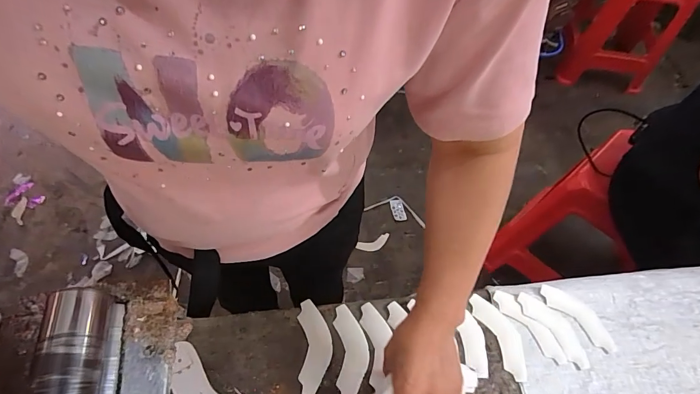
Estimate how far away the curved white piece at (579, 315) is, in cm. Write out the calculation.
Endpoints: (541, 284), (616, 348)
Physical span ≈ 13.6 cm
Span in the image = √((616 − 541)² + (348 − 284)²) = 99 px
Focal length ≈ 370 px
Distance = focal length × physical span ÷ span in the image = 370 × 13.6 ÷ 99 = 50.8 cm
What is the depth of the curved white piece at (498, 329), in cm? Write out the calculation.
Endpoints: (475, 294), (526, 381)
Physical span ≈ 13.5 cm
Span in the image = √((526 − 475)² + (381 − 294)²) = 101 px
Distance = focal length × physical span ÷ span in the image = 370 × 13.5 ÷ 101 = 49.5 cm
